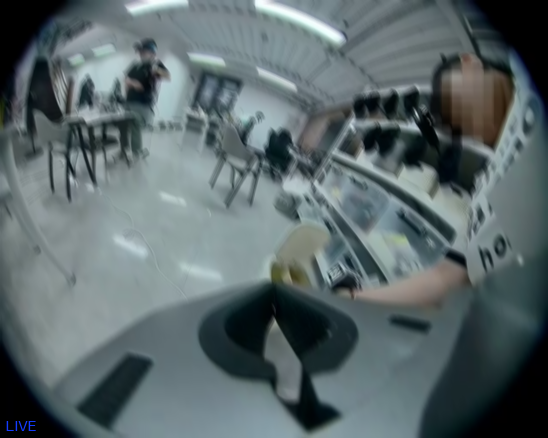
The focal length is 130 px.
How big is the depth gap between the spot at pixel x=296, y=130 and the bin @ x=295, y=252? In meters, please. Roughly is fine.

3.9 m.

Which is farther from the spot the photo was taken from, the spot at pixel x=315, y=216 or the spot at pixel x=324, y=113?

The spot at pixel x=324, y=113.

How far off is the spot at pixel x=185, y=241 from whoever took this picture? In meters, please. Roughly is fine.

0.9 m.

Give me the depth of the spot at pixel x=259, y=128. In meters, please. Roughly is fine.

4.4 m.

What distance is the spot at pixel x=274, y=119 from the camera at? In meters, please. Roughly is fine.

4.3 m.

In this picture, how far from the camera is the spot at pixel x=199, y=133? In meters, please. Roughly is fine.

4.1 m.

